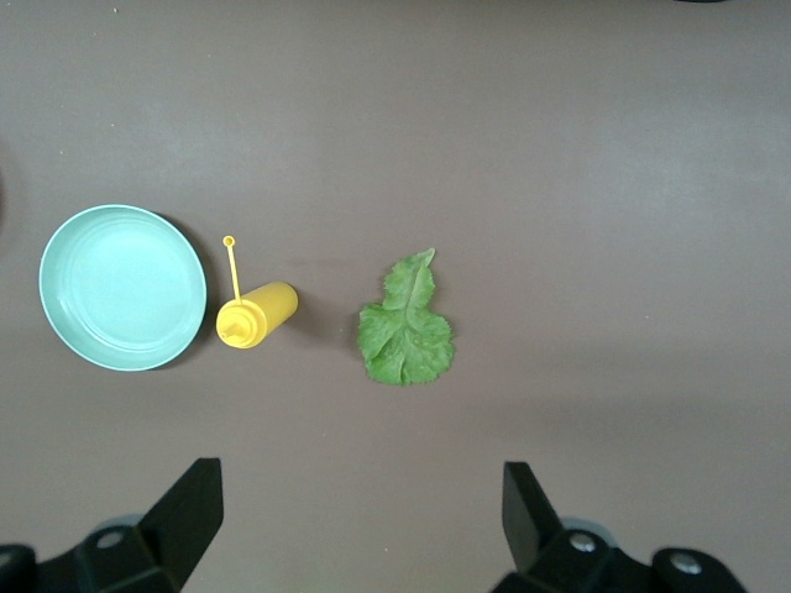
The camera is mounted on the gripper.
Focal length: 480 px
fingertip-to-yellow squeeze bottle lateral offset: 12 cm to the left
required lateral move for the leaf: right
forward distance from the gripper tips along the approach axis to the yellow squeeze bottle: 28 cm
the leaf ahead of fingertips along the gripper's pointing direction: 42 cm
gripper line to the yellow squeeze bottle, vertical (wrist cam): 1 cm up
